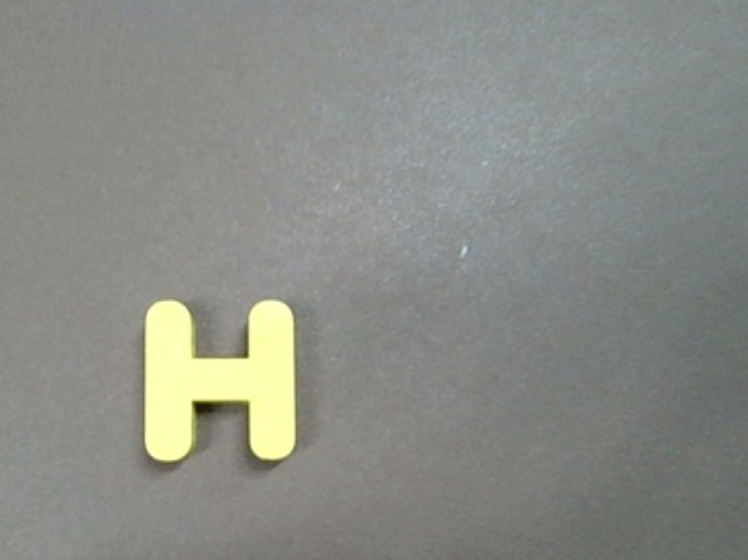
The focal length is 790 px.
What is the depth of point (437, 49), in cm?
17.3
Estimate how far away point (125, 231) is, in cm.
16.5
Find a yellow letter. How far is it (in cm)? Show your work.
Pixel: (182, 379)
Opposite edges: (145, 380), (294, 380)
Apparent span = 294 - 145 = 149 px
True span: about 2.9 cm
Depth = focal length * true span / apparent span = 790 * 2.9 / 149 = 15.4 cm
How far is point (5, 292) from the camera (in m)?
0.162
